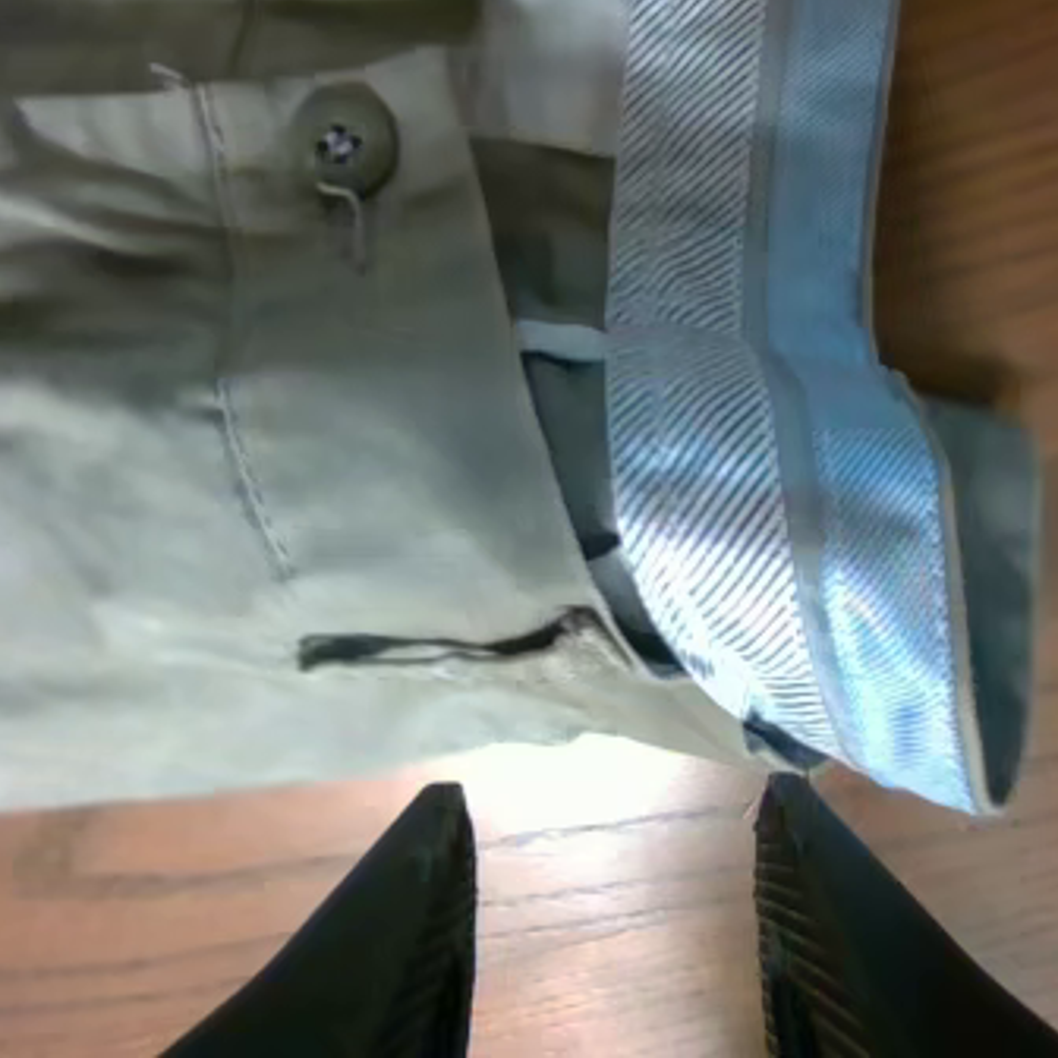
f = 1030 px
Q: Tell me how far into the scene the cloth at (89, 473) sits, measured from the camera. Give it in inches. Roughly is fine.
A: Its depth is about 7 in.
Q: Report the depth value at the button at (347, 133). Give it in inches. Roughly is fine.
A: Depth: 7 in.
